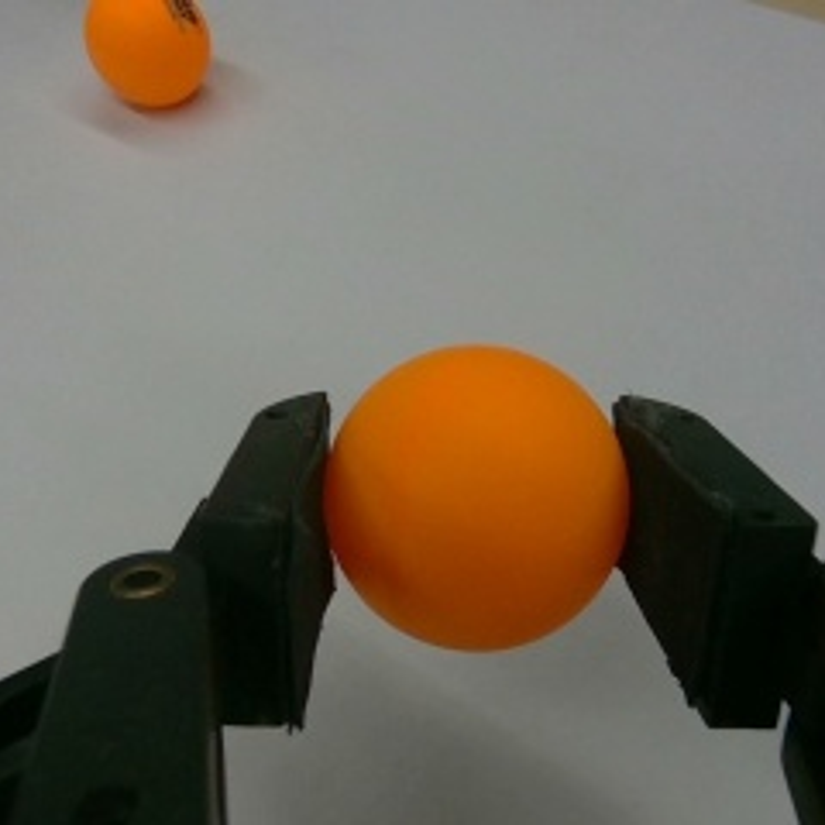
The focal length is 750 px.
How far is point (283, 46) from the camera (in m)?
0.28
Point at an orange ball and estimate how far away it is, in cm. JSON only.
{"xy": [476, 496], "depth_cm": 8.1}
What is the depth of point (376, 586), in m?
0.09
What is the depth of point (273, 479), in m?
0.08
